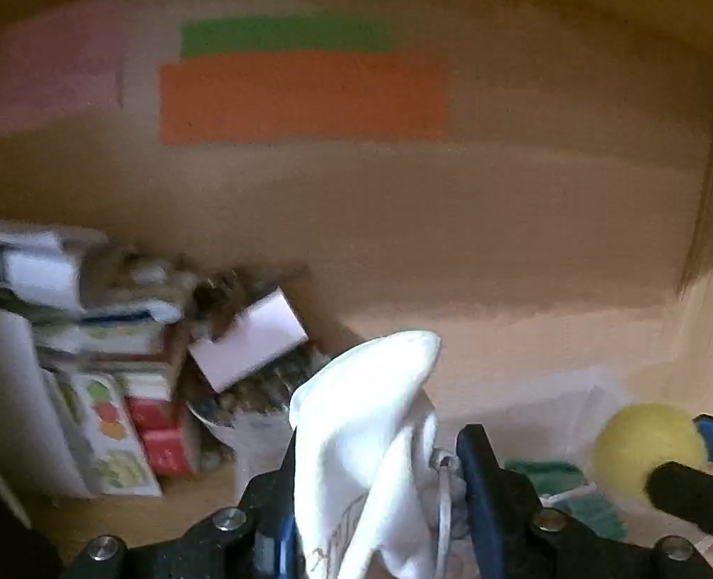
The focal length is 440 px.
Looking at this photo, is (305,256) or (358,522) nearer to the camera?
(358,522)

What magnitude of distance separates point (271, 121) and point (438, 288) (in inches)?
7.55

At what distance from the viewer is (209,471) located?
286mm

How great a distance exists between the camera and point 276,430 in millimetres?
236

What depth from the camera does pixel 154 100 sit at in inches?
10.29

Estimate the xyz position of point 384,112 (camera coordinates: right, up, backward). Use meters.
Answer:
(0.018, 0.129, -0.296)

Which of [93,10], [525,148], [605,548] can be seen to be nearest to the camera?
[605,548]

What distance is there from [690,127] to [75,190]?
0.565 meters

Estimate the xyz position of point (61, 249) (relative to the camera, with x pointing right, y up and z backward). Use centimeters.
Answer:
(-13.7, 2.2, -16.7)

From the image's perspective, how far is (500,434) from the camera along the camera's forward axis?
0.912ft

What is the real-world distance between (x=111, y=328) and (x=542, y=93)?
346 mm

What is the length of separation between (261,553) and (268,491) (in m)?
0.016

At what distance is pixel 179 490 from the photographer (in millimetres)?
268

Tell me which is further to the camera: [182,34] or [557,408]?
[557,408]

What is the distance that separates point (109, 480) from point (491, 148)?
378 millimetres

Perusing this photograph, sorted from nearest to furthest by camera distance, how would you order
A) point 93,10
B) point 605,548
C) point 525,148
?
1. point 605,548
2. point 93,10
3. point 525,148

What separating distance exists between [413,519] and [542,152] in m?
0.331

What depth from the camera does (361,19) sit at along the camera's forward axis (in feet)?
0.864

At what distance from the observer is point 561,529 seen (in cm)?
6.5

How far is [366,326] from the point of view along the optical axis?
0.367 metres

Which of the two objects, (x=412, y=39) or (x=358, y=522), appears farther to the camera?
(x=412, y=39)

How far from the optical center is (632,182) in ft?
1.155

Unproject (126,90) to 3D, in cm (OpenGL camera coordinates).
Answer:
(-16.3, 14.3, -25.3)
